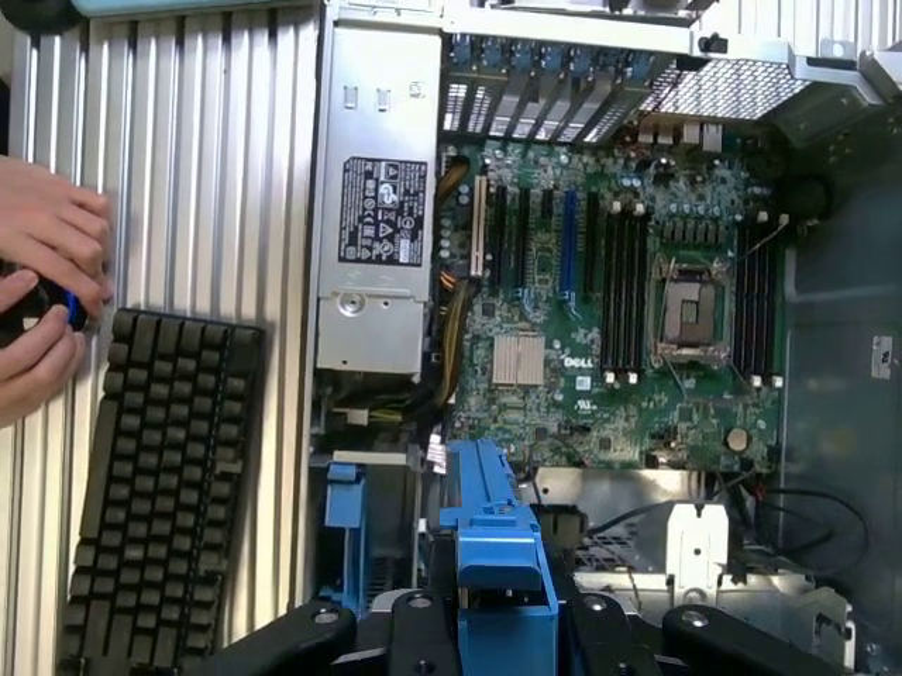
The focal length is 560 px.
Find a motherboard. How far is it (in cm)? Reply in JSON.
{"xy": [625, 327], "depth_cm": 49.6}
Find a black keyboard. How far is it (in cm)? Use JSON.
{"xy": [174, 430], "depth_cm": 45.6}
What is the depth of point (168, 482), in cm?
45.6
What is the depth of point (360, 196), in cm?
33.5
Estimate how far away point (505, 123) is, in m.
0.460
